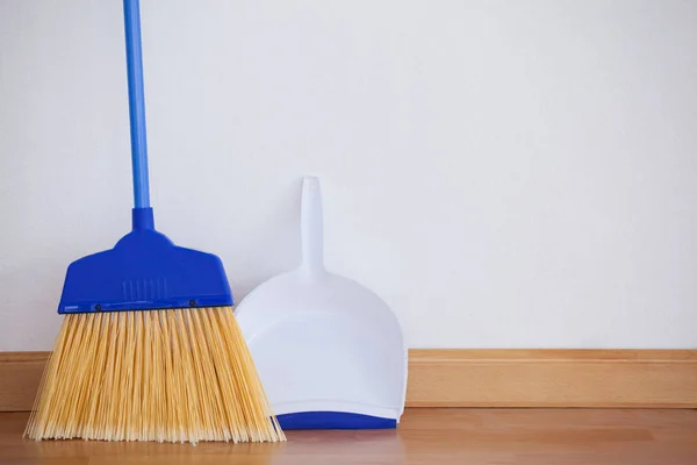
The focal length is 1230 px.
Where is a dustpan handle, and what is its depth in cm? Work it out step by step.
Location: (311, 226)
Edges: (310, 176), (313, 272)
Size in the image = sqrt((313 - 310)**2 + (272 - 176)**2) = 96 px
Actual size ~ 12.8 cm
Depth = focal length * actual size / size in the image = 1230 * 12.8 / 96 = 164.0 cm
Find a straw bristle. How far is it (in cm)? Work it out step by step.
Location: (152, 379)
Edges: (43, 379), (259, 381)
Size in the image = sqrt((259 - 43)**2 + (381 - 379)**2) = 216 px
Actual size ~ 26.7 cm
Depth = focal length * actual size / size in the image = 1230 * 26.7 / 216 = 152.0 cm
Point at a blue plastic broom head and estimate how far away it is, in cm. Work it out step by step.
Location: (144, 276)
Edges: (65, 278), (223, 271)
Size in the image = sqrt((223 - 65)**2 + (278 - 271)**2) = 158 px
Actual size ~ 19.6 cm
Depth = focal length * actual size / size in the image = 1230 * 19.6 / 158 = 152.6 cm
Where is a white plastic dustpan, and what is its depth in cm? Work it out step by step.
Location: (324, 342)
Edges: (303, 179), (357, 428)
Size in the image = sqrt((357 - 303)**2 + (428 - 179)**2) = 255 px
Actual size ~ 33.6 cm
Depth = focal length * actual size / size in the image = 1230 * 33.6 / 255 = 162.1 cm
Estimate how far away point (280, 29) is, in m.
1.63
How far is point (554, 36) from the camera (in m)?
1.63
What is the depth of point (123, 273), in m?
1.52
